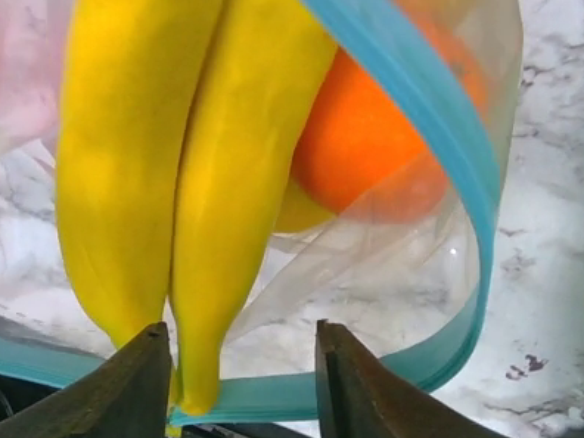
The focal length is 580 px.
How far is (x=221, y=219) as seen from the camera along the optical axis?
0.16 meters

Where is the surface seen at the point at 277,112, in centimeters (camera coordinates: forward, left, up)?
(16.1, 0.4, 2.9)

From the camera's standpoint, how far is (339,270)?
31.9 centimetres

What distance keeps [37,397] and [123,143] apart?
0.35 metres

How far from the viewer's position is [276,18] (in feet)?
0.50

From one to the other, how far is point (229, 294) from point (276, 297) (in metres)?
0.17

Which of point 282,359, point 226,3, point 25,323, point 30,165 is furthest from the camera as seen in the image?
point 25,323

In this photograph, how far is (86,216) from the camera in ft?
0.53

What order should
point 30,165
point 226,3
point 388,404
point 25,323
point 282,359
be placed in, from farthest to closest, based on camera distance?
point 25,323
point 30,165
point 282,359
point 226,3
point 388,404

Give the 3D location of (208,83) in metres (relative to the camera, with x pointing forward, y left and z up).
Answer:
(0.157, 0.022, 0.036)

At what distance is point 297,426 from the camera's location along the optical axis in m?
0.36

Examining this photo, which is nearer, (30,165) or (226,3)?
(226,3)

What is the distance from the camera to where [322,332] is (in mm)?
134

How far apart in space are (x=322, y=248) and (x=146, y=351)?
0.671ft

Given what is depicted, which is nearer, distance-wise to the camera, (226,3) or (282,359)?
(226,3)

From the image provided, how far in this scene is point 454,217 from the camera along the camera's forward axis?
300 mm

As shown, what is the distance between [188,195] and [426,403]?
0.10 metres

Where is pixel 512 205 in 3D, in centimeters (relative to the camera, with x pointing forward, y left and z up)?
(29.1, -10.9, 0.6)

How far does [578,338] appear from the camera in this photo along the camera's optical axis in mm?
292

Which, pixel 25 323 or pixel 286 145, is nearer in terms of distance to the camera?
pixel 286 145

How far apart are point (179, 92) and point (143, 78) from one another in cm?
1.0

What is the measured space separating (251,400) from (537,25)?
0.710ft

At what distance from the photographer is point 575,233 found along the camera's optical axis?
0.28m
